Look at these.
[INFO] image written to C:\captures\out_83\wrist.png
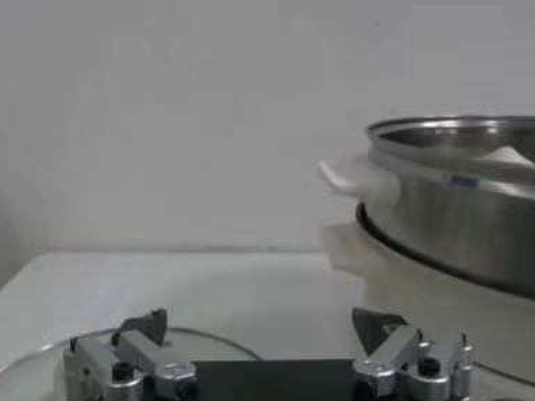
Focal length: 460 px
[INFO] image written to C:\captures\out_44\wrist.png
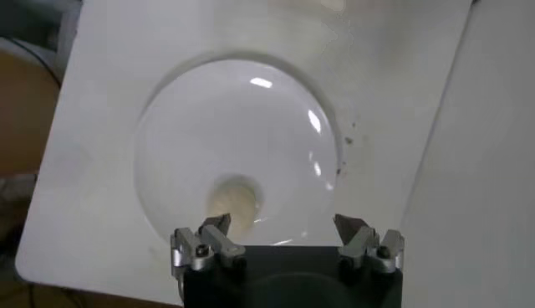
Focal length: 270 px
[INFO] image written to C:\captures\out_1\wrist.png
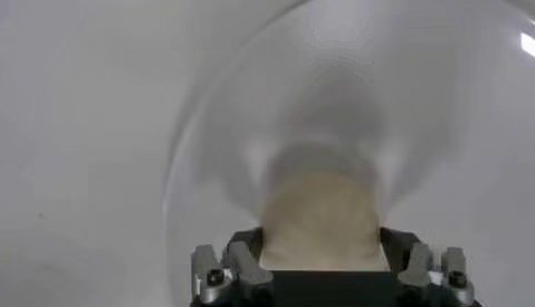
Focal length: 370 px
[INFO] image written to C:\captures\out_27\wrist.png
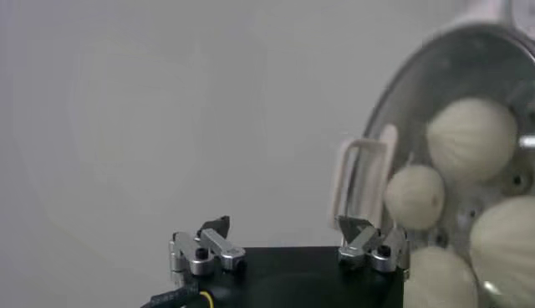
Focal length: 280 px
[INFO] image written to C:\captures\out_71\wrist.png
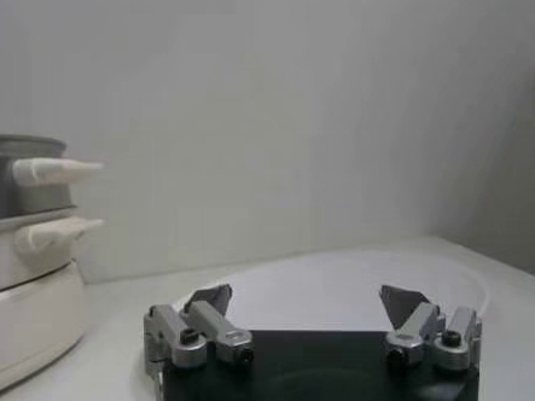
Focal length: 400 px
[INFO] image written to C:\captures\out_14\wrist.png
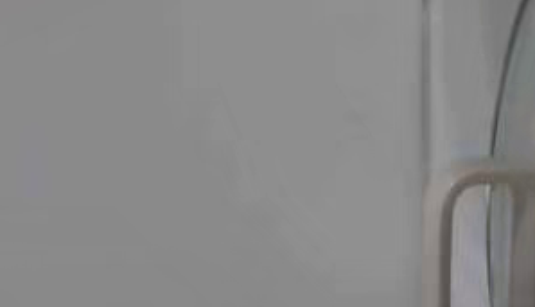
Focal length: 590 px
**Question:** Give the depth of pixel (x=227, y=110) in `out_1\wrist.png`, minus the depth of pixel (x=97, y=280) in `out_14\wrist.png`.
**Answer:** -14.4 inches.

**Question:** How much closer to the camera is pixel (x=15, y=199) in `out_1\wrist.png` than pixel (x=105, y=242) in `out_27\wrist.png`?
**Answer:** 12.9 inches.

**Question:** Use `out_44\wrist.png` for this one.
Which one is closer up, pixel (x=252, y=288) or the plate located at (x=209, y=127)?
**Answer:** Pixel (x=252, y=288).

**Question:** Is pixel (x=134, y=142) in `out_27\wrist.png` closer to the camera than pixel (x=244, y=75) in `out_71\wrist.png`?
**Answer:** Yep.

